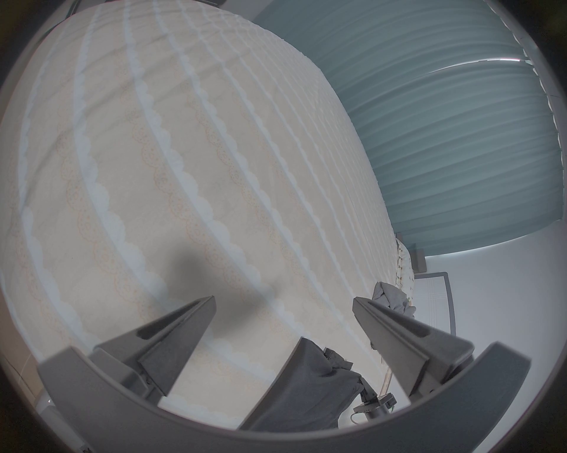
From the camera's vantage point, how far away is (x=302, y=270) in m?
0.223

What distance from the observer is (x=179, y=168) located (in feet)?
0.422

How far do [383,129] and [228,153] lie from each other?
1452mm

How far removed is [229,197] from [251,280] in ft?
0.311

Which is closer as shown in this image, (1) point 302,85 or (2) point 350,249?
(2) point 350,249

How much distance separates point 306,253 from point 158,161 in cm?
22.5

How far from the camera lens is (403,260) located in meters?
0.989

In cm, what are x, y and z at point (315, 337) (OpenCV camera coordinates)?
(5.5, 18.4, 21.7)

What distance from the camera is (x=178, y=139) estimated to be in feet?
0.425

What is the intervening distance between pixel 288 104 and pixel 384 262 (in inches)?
30.12

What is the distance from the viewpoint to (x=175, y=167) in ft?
0.413

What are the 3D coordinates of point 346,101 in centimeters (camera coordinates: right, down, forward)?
(56.5, -109.5, 104.3)

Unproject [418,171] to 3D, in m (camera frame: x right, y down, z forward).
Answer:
(1.180, -0.480, 1.005)

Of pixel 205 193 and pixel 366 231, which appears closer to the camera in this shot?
pixel 205 193

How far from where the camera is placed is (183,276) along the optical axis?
11.6 centimetres

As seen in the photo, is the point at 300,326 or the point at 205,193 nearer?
the point at 205,193

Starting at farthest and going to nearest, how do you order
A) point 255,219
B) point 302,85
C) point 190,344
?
point 302,85, point 255,219, point 190,344

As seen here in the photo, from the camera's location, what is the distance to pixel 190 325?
6.5 cm

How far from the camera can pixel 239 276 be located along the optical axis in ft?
0.505

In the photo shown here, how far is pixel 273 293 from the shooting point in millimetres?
179

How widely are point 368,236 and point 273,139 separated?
1.548 ft

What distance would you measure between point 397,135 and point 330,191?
125.9cm

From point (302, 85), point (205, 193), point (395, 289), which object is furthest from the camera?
point (395, 289)
